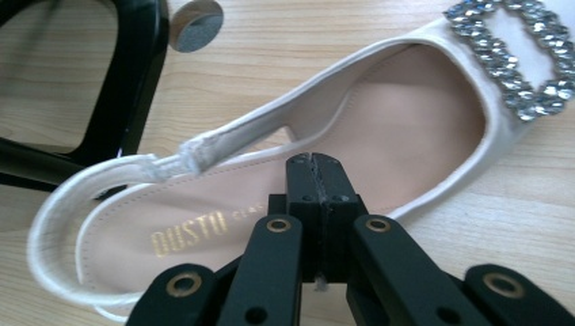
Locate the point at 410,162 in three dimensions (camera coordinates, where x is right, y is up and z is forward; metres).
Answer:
(0.067, 0.000, 0.159)

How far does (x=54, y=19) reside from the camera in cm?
27.7

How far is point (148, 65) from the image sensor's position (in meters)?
0.215

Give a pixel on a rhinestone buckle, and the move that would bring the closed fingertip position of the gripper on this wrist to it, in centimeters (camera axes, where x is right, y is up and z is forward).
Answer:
(522,56), offset (9.5, 5.3, 1.7)

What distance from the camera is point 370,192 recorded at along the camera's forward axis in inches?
6.30

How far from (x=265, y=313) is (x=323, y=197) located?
0.139 ft

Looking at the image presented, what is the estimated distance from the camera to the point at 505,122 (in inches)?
5.16

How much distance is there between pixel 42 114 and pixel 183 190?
170 millimetres

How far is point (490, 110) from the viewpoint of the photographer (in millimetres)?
130

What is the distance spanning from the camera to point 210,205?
0.565 ft

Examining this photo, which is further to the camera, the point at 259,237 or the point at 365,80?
the point at 365,80

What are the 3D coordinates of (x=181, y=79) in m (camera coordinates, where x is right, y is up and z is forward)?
(-0.078, 0.061, 0.216)

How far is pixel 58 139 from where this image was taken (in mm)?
231

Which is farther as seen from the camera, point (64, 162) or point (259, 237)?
point (64, 162)

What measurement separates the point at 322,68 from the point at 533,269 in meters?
0.151

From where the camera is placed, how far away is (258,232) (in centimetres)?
7.1

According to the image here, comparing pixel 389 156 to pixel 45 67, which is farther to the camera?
pixel 45 67
